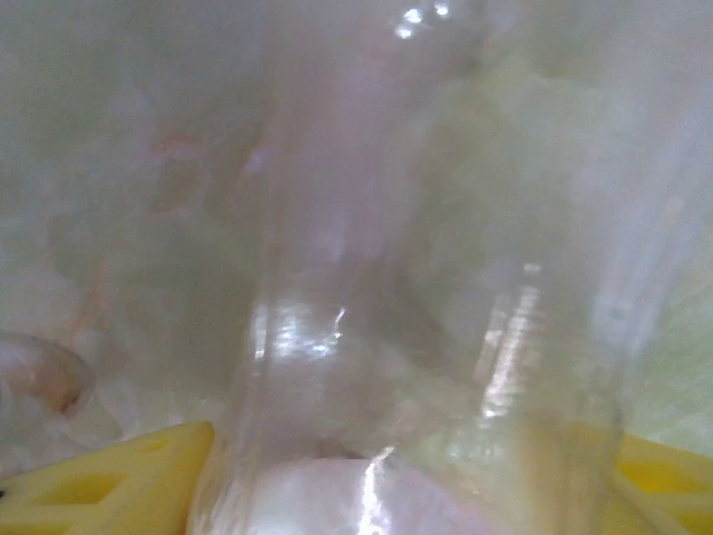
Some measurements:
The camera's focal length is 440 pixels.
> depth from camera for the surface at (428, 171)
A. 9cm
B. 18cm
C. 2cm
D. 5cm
A
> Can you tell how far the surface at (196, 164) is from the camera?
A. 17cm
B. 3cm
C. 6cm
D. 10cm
D
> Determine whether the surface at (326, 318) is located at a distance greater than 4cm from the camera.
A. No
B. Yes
B
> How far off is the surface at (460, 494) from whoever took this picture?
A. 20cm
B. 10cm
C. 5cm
B
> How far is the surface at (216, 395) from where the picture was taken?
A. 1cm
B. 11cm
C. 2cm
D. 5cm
B
